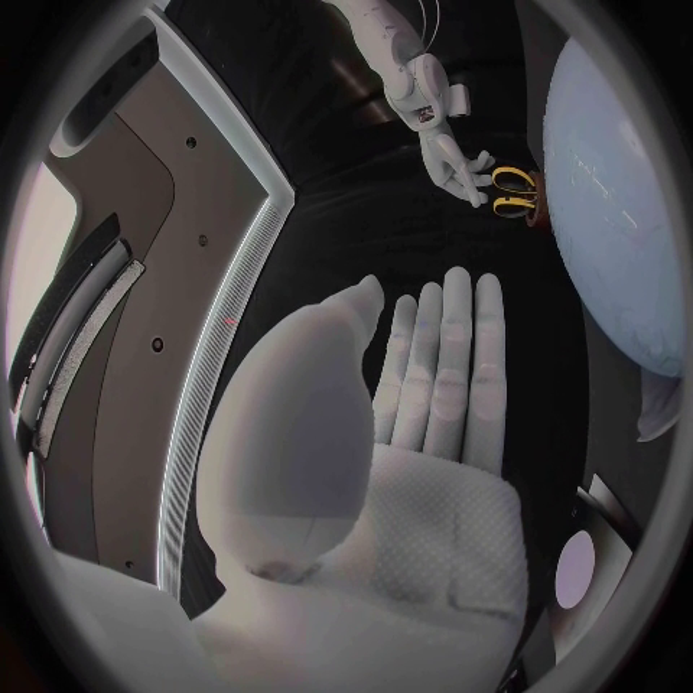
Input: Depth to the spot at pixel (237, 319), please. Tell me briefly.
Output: The spot at pixel (237, 319) lies at roughly 117.2 cm from the camera.
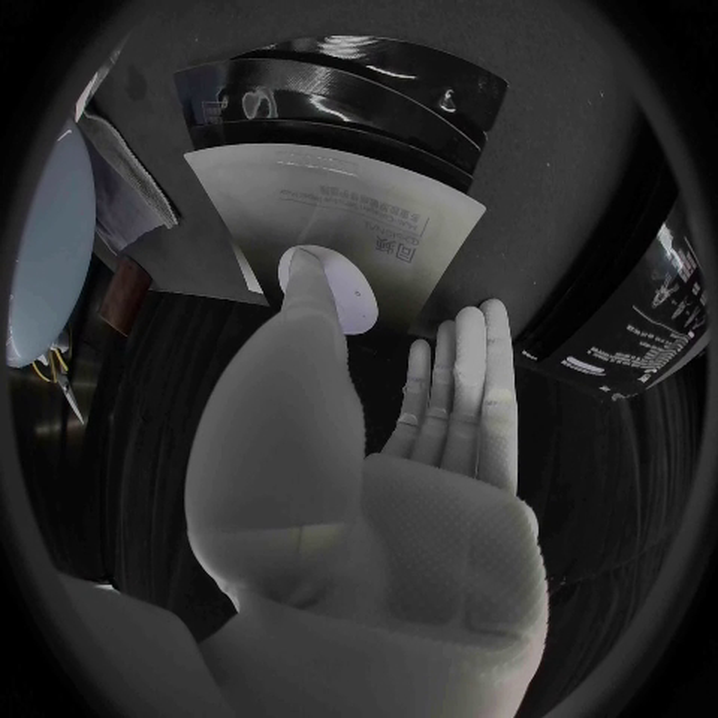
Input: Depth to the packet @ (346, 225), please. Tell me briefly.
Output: The packet @ (346, 225) lies at roughly 9.2 cm from the camera.
